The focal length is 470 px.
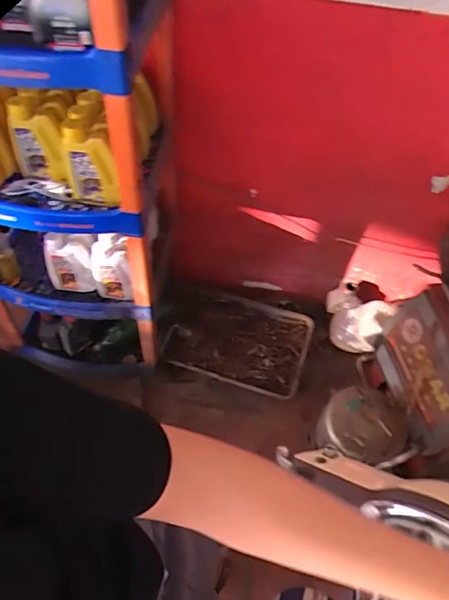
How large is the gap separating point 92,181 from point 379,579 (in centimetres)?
101.6

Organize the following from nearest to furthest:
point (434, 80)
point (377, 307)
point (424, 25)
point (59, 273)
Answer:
point (424, 25) → point (434, 80) → point (59, 273) → point (377, 307)

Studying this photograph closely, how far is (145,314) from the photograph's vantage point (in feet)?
4.644

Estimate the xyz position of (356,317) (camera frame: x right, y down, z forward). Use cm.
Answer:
(46.2, 6.2, 163.0)

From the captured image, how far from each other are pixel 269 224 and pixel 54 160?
2.641 feet

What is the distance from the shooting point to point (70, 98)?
115.6 cm

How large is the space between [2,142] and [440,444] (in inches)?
52.85

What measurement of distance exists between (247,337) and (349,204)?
0.633 metres

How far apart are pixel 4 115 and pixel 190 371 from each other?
96.0 centimetres

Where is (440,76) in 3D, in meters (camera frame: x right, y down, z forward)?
(0.555, -0.573, 1.197)

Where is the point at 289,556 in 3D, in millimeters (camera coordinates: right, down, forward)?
(57, 225, 410)

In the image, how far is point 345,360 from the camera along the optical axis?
1.780 meters

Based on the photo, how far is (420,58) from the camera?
1153mm

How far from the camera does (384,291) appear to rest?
1.738 meters

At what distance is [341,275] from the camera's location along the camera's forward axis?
1.744 meters

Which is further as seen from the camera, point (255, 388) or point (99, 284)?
point (255, 388)

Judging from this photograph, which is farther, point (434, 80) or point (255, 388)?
point (255, 388)

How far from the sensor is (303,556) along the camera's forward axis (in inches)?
16.04

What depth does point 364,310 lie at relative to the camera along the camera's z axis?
1.614 meters

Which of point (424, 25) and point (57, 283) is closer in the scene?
point (424, 25)

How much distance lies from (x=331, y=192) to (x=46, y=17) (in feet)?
3.959

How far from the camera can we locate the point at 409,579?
381 millimetres

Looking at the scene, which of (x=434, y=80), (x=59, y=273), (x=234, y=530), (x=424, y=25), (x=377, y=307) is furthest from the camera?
(x=377, y=307)
